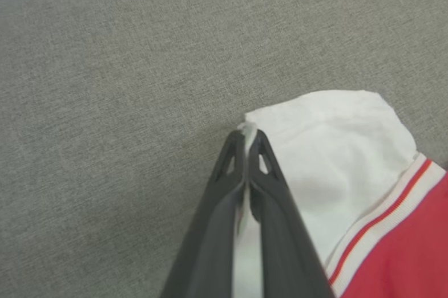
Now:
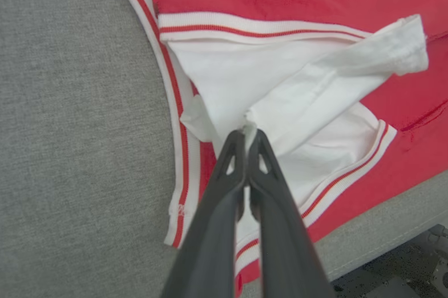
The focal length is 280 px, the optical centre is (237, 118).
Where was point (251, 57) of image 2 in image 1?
out of view
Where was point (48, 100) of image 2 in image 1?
out of view
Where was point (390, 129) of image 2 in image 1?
moved
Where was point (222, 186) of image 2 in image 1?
on the gripper
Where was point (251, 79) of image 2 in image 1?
out of view
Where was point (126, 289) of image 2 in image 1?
out of view
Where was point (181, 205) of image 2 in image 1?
out of view
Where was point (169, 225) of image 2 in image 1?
out of view
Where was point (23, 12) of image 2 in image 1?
out of view
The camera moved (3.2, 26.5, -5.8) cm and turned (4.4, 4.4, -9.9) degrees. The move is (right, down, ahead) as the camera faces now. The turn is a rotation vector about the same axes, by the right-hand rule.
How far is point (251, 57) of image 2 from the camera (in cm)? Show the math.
In image 1: out of view, so can't triangulate
Depth by eye ≈ 17.1 cm
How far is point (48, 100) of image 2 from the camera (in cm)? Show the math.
In image 1: out of view, so can't triangulate
Depth by eye ≈ 15.1 cm
